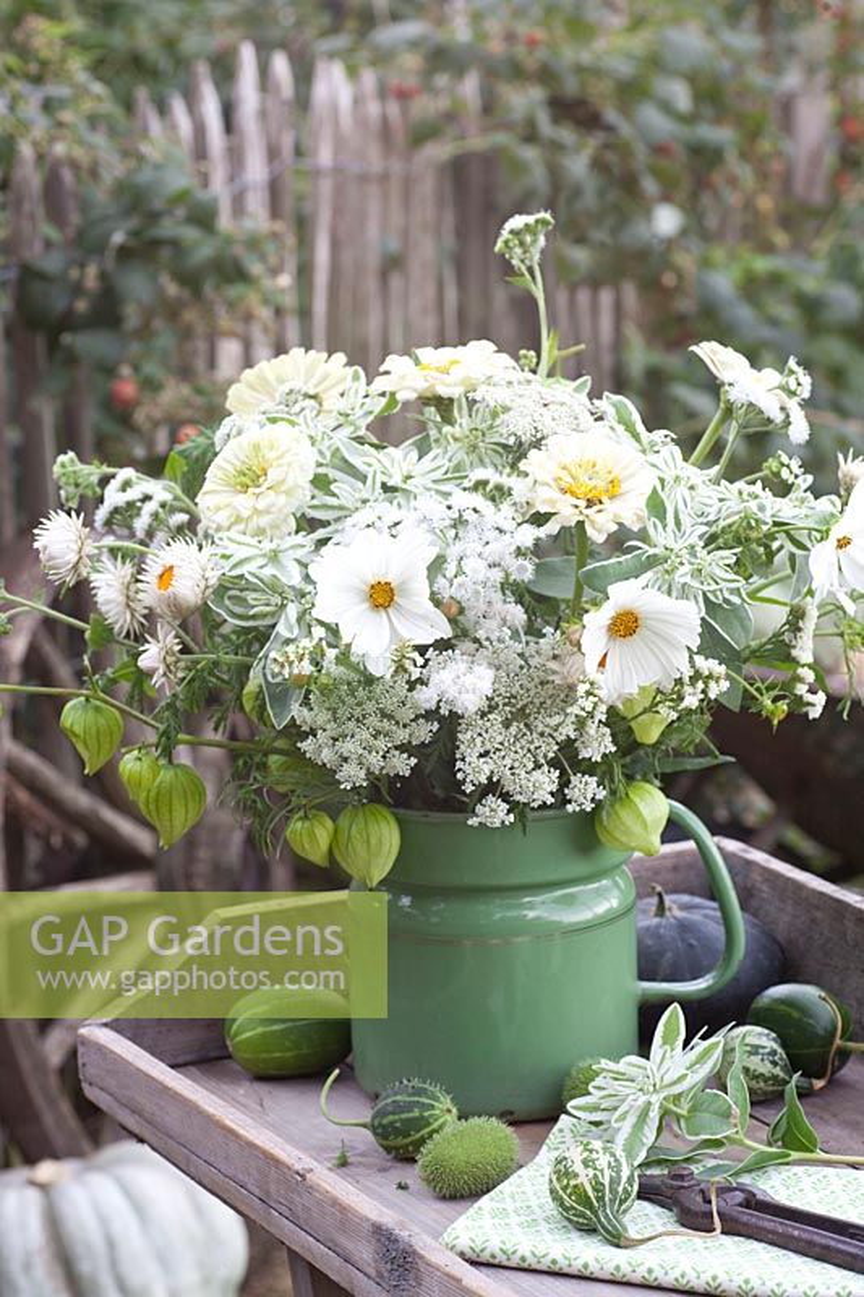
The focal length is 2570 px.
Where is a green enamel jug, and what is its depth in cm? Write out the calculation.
Location: (516, 958)
Edge pixels: (354, 1056), (714, 845)
Span in the image = √((714 - 354)² + (1056 - 845)²) = 417 px
Actual span ≈ 21.3 cm
Distance from the camera = focal length · actual span / span in the image = 2570 · 21.3 / 417 = 131.3 cm
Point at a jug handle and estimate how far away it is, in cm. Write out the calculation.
Location: (725, 911)
Edge pixels: (697, 816), (701, 999)
Span in the image = √((701 - 697)² + (999 - 816)²) = 183 px
Actual span ≈ 9.8 cm
Distance from the camera = focal length · actual span / span in the image = 2570 · 9.8 / 183 = 137.6 cm
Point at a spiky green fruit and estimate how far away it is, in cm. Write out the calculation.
Location: (469, 1158)
Edge pixels: (420, 1177), (516, 1138)
Span in the image = √((516 - 420)² + (1177 - 1138)²) = 104 px
Actual span ≈ 5.0 cm
Distance from the camera = focal length · actual span / span in the image = 2570 · 5.0 / 104 = 123.6 cm
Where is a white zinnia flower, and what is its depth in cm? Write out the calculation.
Location: (441, 370)
Edge pixels: (372, 385), (514, 360)
Span in the image = √((514 - 372)² + (385 - 360)²) = 144 px
Actual span ≈ 7.4 cm
Distance from the camera = focal length · actual span / span in the image = 2570 · 7.4 / 144 = 132.1 cm
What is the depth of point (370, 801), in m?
1.307
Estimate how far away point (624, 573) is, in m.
1.225
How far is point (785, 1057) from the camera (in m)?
1.345
